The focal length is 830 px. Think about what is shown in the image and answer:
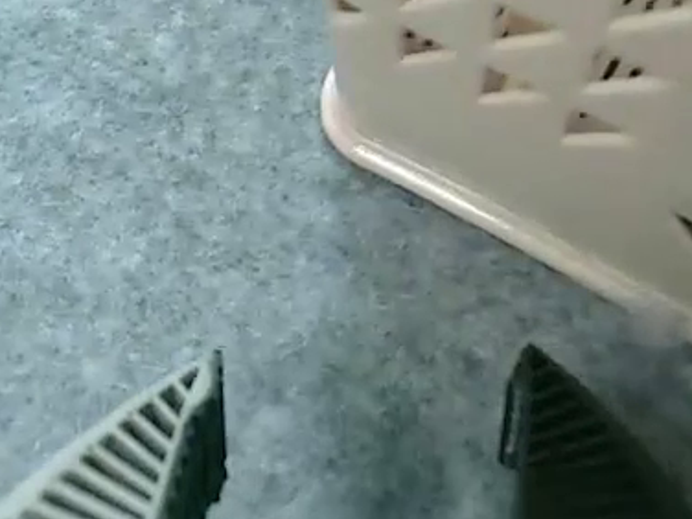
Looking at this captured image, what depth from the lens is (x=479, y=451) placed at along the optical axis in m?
0.165

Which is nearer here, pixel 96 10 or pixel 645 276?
pixel 645 276

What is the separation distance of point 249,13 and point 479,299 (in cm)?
9.2

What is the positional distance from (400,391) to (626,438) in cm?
6.8

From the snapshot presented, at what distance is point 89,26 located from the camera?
20.7 cm

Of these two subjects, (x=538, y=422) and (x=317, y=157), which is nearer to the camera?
(x=538, y=422)

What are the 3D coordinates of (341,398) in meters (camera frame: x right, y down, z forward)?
(-0.001, 0.028, 0.170)

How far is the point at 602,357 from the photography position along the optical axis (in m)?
0.169

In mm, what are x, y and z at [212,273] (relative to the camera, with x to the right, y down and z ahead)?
(-29, 3, 181)

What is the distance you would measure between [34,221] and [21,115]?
0.030 metres

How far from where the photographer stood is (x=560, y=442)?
10.7 cm

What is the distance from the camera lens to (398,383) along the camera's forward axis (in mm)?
170

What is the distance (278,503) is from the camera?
164 millimetres

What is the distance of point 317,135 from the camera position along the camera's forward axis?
0.191 meters

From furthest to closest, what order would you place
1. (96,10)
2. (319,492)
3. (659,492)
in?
(96,10) → (319,492) → (659,492)

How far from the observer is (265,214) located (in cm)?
18.6

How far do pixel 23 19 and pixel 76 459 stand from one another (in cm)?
14.8

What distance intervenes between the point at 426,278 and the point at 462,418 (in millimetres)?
30

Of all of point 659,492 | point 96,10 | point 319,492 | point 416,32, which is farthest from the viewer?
point 96,10

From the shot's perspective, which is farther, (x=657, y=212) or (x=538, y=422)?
(x=657, y=212)

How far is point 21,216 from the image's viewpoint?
19.0 centimetres

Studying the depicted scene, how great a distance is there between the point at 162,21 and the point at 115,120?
0.030 m

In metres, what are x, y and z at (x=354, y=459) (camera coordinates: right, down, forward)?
(0.002, 0.039, 0.166)
